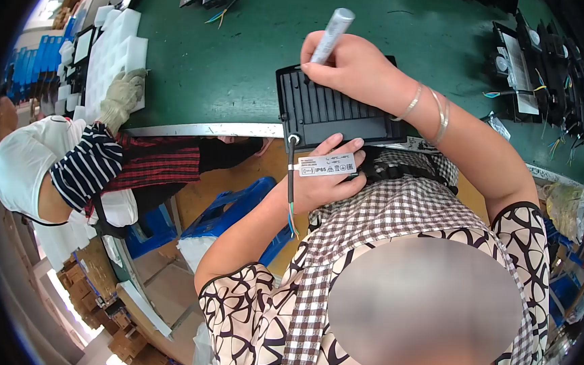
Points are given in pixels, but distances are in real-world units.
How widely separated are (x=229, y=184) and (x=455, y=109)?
1.37m

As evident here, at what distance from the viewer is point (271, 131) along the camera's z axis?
0.32 metres

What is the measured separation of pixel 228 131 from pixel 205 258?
0.22 meters

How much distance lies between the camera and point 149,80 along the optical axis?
0.37 metres

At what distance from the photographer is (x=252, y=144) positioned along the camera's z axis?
0.91 m

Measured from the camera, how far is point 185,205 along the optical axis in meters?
1.55

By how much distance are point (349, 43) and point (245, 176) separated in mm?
1178

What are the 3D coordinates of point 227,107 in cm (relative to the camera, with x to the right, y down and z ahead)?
(-11.6, -13.2, 33.8)

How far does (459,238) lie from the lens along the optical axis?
0.13m

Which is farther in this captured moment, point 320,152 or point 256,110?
point 256,110

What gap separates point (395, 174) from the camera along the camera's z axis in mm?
286

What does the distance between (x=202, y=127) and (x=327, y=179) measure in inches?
9.92

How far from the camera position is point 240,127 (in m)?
0.34

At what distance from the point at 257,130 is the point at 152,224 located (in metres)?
1.43

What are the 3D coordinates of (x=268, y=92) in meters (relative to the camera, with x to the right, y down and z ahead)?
(-0.040, -0.147, 0.316)

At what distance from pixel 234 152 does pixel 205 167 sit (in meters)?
0.15

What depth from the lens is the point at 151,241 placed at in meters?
1.28

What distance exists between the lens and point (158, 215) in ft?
4.44

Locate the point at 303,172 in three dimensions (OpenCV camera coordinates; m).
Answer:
(0.014, -0.012, 0.250)
